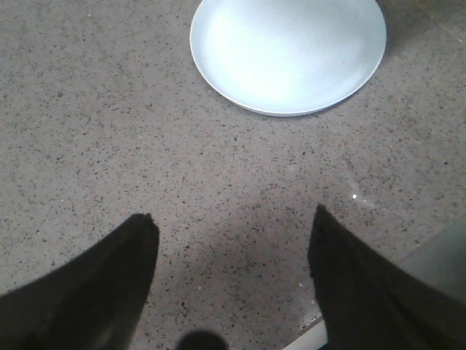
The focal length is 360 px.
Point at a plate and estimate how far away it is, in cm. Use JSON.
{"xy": [287, 51], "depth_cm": 35.2}
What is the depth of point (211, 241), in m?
0.287
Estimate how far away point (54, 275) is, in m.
0.077
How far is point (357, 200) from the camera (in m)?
0.291
